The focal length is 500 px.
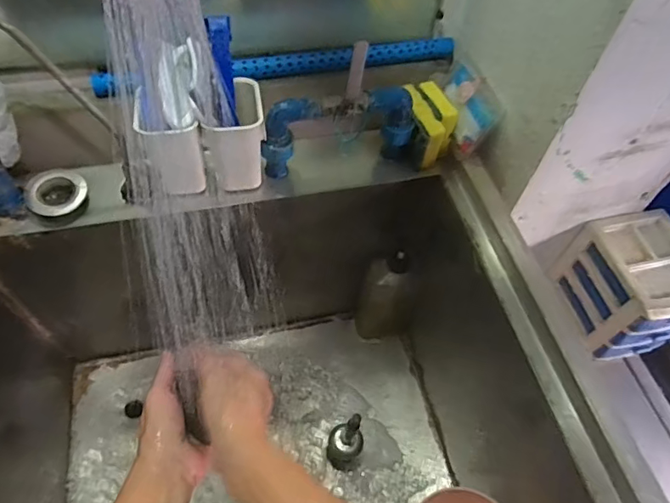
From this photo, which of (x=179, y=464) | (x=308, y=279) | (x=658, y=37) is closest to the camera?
(x=179, y=464)

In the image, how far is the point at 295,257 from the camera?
101.5 cm

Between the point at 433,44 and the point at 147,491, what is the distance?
65.4cm

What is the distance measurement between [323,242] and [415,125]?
39.5 centimetres

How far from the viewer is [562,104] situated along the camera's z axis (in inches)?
21.49

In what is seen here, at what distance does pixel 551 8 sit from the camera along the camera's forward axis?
21.47 inches

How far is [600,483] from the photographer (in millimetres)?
482

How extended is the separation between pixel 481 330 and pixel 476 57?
1.490 ft

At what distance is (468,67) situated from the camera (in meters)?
0.680

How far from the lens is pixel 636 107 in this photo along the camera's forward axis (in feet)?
1.861

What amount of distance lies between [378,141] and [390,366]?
0.450 m

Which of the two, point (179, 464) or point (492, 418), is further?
point (492, 418)

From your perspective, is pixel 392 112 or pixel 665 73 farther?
pixel 392 112

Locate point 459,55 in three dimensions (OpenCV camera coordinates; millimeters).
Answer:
(176, -275, 717)

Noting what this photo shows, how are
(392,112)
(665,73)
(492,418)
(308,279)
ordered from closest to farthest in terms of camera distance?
(665,73) → (392,112) → (492,418) → (308,279)

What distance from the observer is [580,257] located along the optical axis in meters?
0.779

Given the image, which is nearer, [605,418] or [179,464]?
[179,464]

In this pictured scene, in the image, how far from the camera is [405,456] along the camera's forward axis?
0.866 meters

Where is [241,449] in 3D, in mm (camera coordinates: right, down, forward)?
(-71, 151, 379)

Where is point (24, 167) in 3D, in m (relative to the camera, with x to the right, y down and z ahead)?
(-0.416, -0.112, 0.669)

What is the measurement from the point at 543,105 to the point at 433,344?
506mm

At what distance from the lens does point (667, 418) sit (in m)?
0.764

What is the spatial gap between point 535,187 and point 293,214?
18.68 inches
